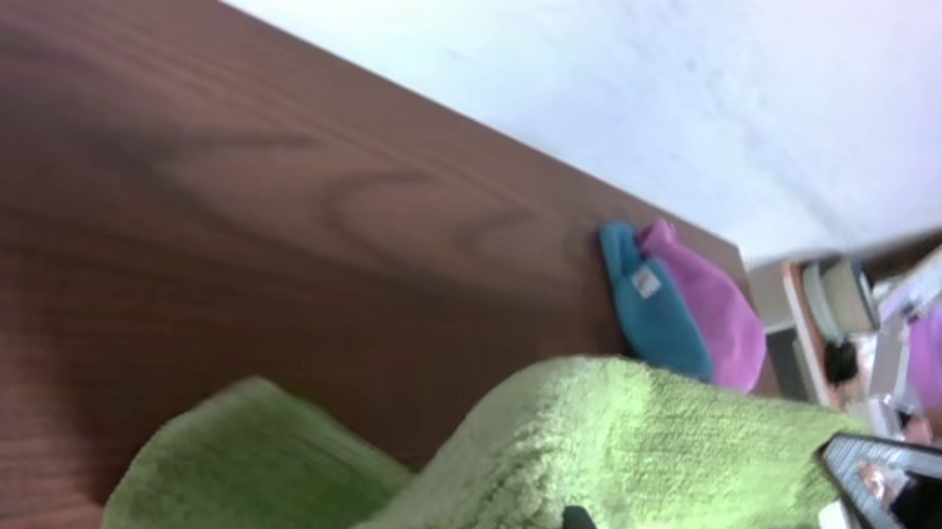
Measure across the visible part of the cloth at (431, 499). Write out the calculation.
Physical size ~ 29.1 cm
Edges: (103, 522), (819, 473)
Size in the image = sqrt((819 - 103)**2 + (522 - 473)**2) = 718 px
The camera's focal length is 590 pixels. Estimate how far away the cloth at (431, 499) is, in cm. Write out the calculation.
Depth = focal length * physical size / size in the image = 590 * 29.1 / 718 = 23.9 cm
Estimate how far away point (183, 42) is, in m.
0.276
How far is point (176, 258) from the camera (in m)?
0.244
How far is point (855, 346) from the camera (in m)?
1.328
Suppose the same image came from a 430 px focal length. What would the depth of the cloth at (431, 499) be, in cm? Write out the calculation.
Depth = focal length * physical size / size in the image = 430 * 29.1 / 718 = 17.4 cm
